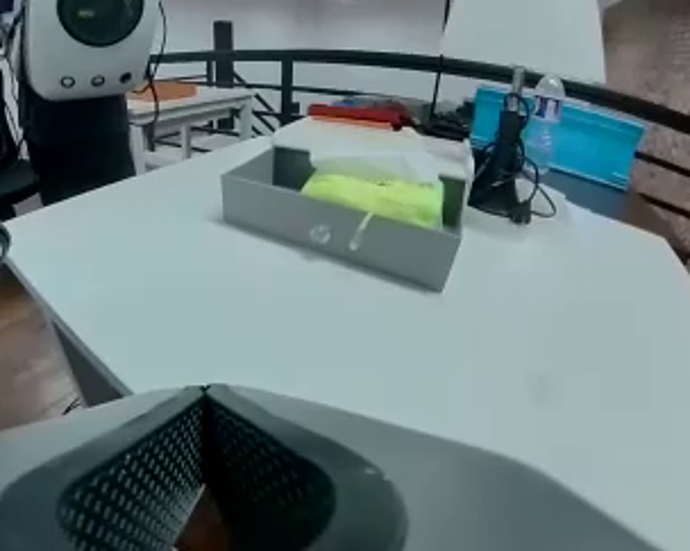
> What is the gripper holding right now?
The gripper isn't holding anything.
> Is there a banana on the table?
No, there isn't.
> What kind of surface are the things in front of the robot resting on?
They are resting on a smooth white tabletop.
> Checking: how far is the point at (350, 259) from the container seen at (337, 232)? Use a full sentence.
In the real scene, the point at (350, 259) and the container seen at (337, 232) are separated by 3.1 centimeters, point to point.
